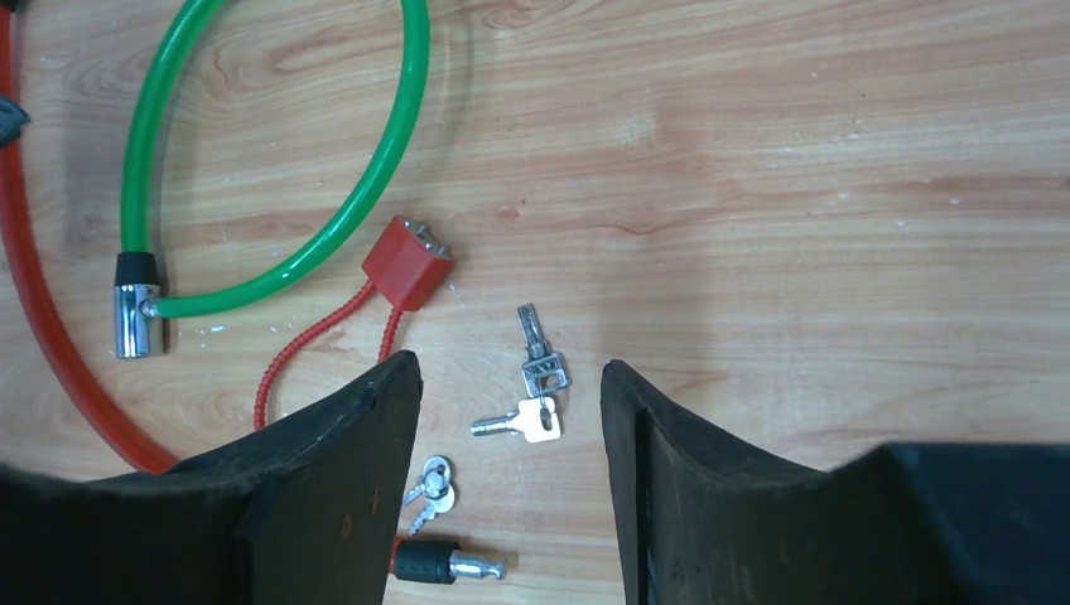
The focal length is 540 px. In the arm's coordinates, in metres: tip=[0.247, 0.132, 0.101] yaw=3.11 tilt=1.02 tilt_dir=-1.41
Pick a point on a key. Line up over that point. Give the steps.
Key: pixel (533, 421)
Where the gripper would land: (578, 362)
Error right in the image ≈ -0.019 m
Error up in the image ≈ -0.026 m
Image right, in the arm's axes = (cos(yaw), sin(yaw)) = (cos(3.11), sin(3.11)) = (-1.000, 0.032)
Image up, in the arm's axes = (-sin(yaw), cos(yaw)) = (-0.032, -1.000)
Move = error right × image right + error up × image up = -0.019 × (-1.000, 0.032) + (-0.026) × (-0.032, -1.000) = (0.020, 0.025) m
Goal = tip + move = (0.247, 0.132) + (0.020, 0.025) = (0.267, 0.157) m
Length of the move = √(0.020² + 0.025²) = 0.032 m
Lined up before moving (within 0.02 m)? 0.032 ≥ 0.02, so no
